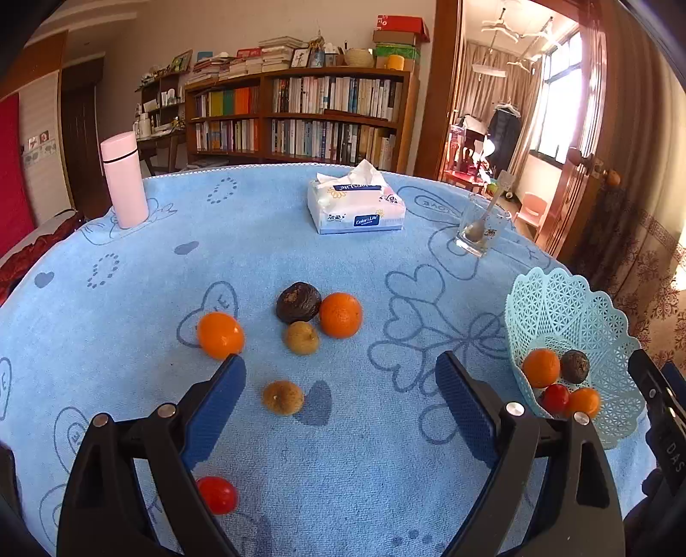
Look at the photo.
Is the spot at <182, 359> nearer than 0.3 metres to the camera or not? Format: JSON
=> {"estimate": true}
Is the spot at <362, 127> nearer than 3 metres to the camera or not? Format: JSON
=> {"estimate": true}
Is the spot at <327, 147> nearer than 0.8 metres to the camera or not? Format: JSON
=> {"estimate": false}
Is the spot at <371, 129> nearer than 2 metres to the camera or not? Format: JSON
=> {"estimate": true}
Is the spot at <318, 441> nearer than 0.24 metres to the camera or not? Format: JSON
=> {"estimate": true}
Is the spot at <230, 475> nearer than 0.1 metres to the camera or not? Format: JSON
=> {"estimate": false}
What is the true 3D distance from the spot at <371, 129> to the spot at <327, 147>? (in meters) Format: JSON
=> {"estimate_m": 0.276}
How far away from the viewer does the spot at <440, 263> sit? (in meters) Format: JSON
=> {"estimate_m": 0.319}
